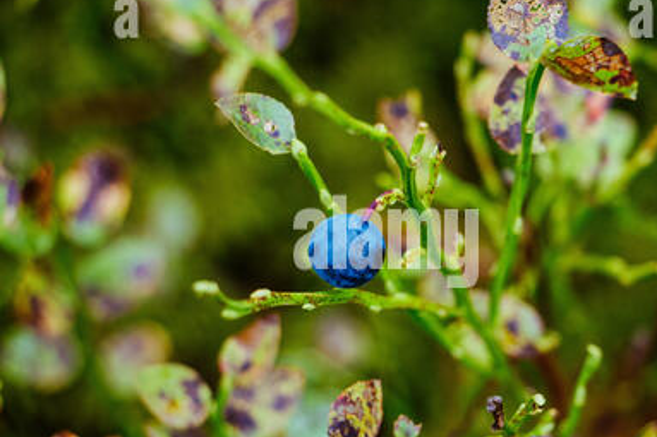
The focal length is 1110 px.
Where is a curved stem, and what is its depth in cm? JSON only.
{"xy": [517, 192], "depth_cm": 12.6}
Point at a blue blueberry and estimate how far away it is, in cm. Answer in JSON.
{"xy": [347, 251], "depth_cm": 11.2}
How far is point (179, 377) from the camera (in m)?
0.148
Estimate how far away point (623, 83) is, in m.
0.114
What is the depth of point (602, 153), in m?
0.167
